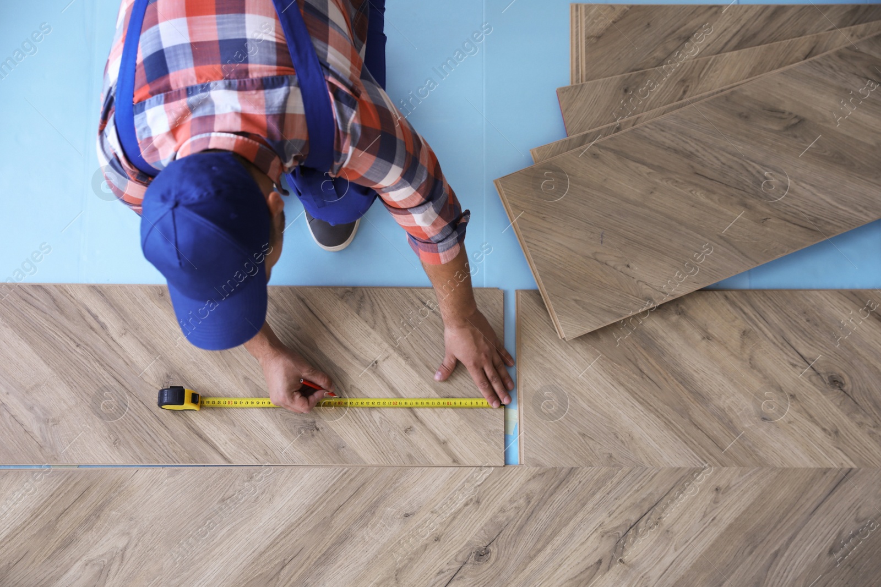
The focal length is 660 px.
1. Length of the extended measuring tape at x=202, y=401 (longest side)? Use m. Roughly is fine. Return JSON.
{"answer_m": 0.7}
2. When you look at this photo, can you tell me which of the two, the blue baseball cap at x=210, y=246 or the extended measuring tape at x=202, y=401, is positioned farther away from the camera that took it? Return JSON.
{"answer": "extended measuring tape"}
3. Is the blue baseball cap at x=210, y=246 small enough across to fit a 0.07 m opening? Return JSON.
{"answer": false}
